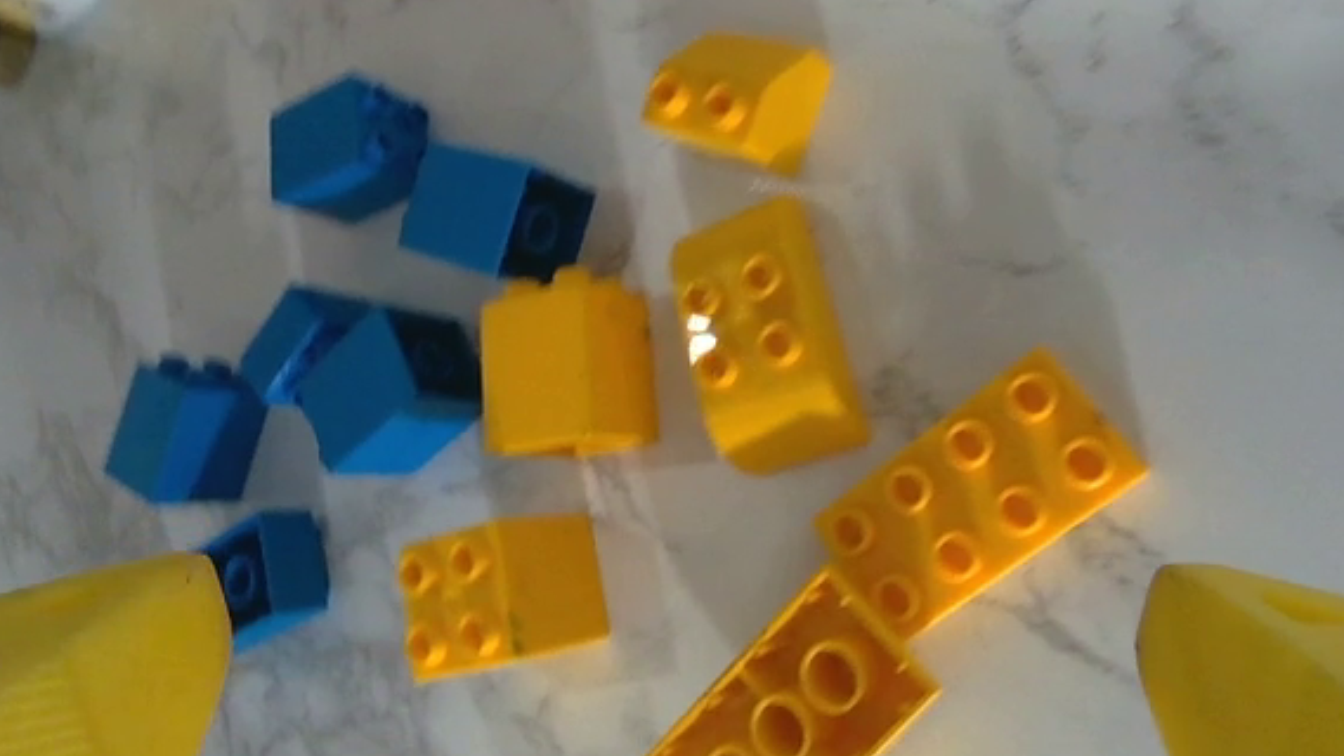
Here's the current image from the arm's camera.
If you packed items into a bag while scanning the picture left to right, would the yellow brick at (1026, 457) go in after the yellow lego at (780, 402)?
Answer:
yes
Tap the yellow lego at (780, 402) on its left side, camera view. Does the yellow lego at (780, 402) end up farther or closer, relative to the yellow brick at (1026, 457)?
Answer:
closer
